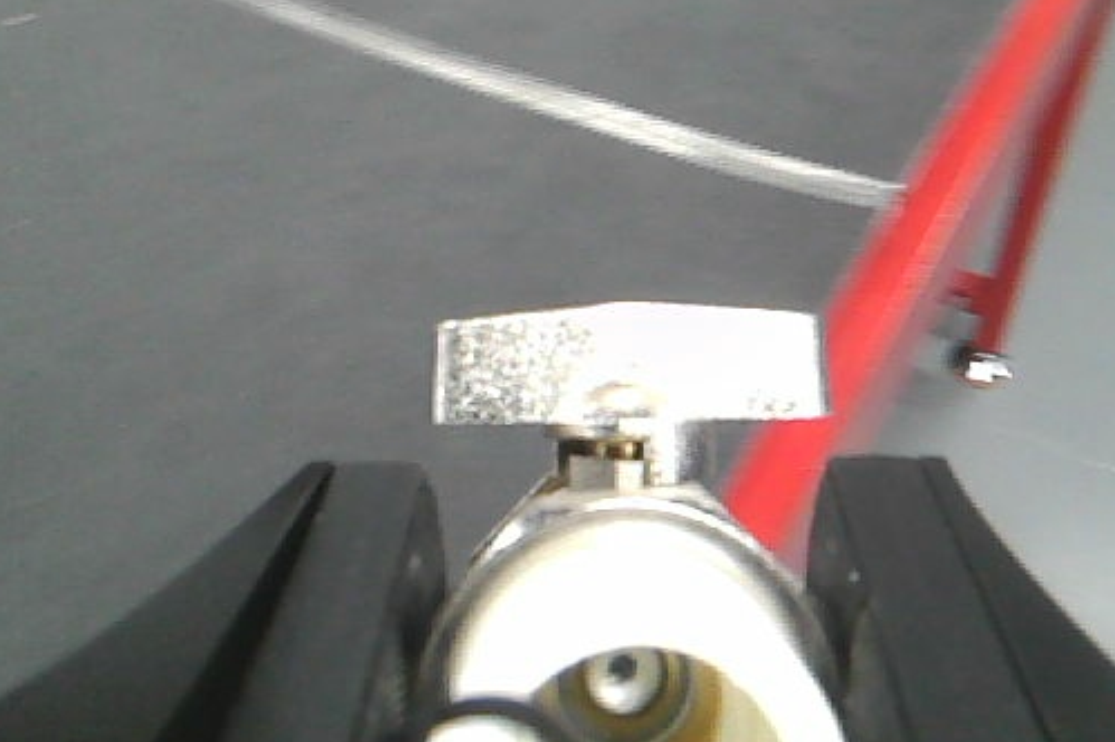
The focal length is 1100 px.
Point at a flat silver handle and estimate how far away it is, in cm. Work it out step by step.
Pixel: (629, 365)
Endpoints: (436, 365), (821, 365)
Apparent size = 821 − 436 = 385 px
Physical size ≈ 4.4 cm
Depth = focal length × physical size / apparent size = 1100 × 4.4 / 385 = 12.6 cm
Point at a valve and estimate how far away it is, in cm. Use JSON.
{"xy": [629, 644], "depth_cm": 9.4}
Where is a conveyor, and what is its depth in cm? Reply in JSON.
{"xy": [255, 197], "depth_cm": 65.4}
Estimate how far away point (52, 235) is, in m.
0.63
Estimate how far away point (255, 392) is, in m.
0.54
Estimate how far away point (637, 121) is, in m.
0.70
